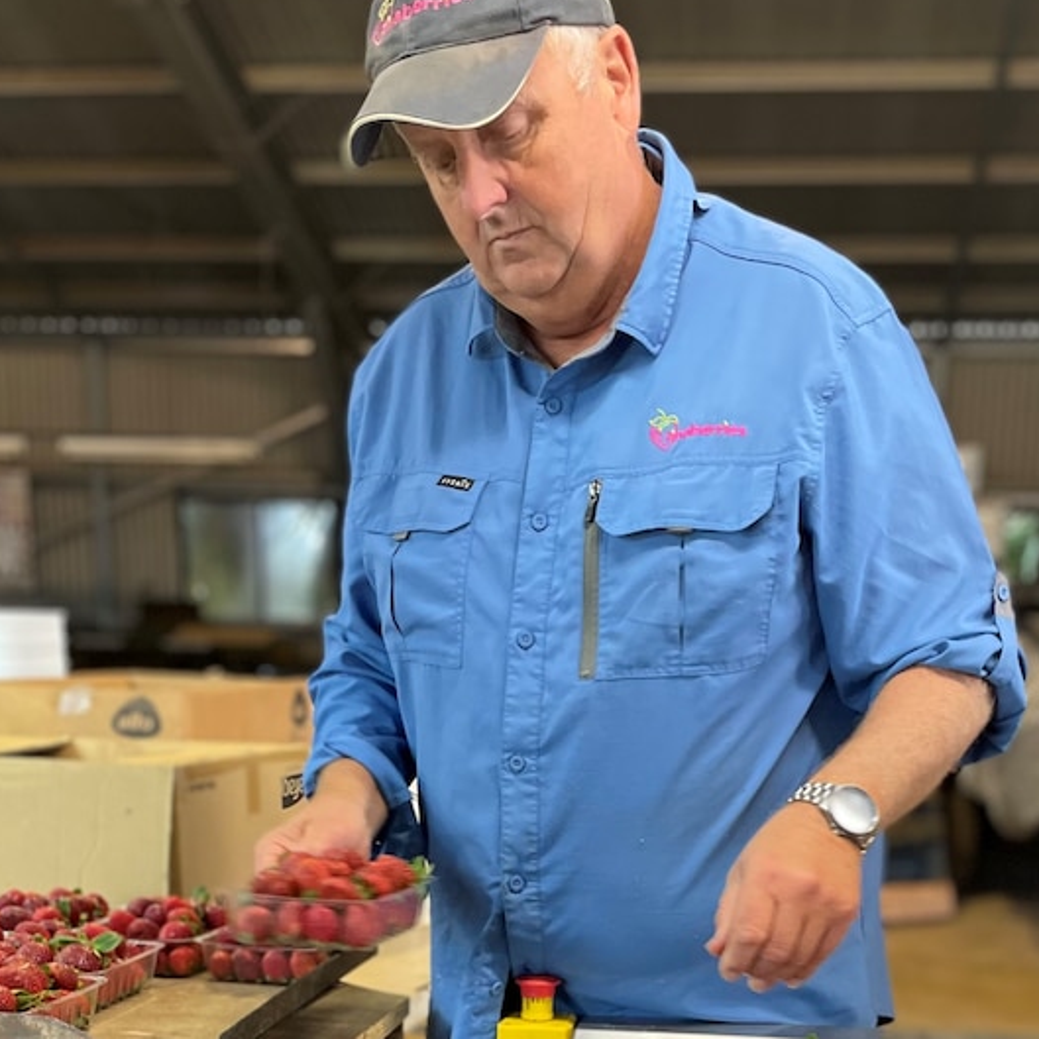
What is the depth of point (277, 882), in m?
0.976
